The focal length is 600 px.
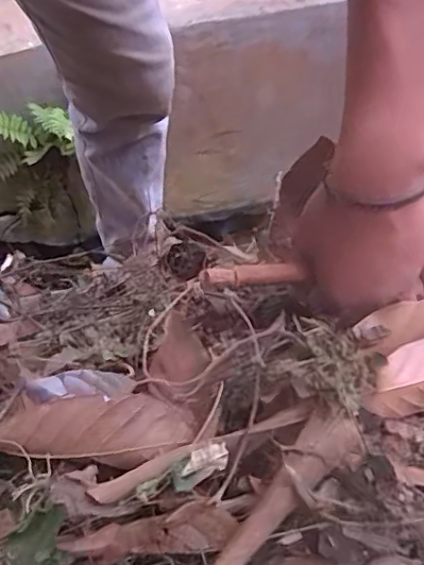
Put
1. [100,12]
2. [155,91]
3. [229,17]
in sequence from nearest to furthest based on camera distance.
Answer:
[100,12] → [155,91] → [229,17]

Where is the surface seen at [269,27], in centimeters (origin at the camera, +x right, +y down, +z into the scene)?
(14.2, -64.4, 160.3)

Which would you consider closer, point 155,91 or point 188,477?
point 188,477

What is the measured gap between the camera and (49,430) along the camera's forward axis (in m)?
0.38

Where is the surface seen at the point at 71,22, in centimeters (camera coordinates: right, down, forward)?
(-12.8, -23.4, 56.2)

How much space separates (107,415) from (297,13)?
4.900ft

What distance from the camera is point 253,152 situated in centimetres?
192.7

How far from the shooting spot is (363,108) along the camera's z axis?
0.34 m

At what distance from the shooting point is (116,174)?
2.508 feet

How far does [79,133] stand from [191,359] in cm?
39.7

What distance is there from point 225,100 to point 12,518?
1494mm

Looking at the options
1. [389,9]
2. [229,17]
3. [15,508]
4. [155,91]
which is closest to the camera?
[389,9]

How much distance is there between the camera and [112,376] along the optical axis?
0.43m

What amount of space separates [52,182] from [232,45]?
603 millimetres

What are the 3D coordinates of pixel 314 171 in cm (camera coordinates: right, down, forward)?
(6.9, -7.4, 42.0)

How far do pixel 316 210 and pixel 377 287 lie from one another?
2.42 inches

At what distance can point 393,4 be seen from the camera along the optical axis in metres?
0.32

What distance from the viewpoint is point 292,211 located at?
43.8 cm

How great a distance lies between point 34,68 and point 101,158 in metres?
0.96

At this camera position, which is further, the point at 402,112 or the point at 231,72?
the point at 231,72

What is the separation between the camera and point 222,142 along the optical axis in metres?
1.84

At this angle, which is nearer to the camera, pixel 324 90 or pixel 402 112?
pixel 402 112

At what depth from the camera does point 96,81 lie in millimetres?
621
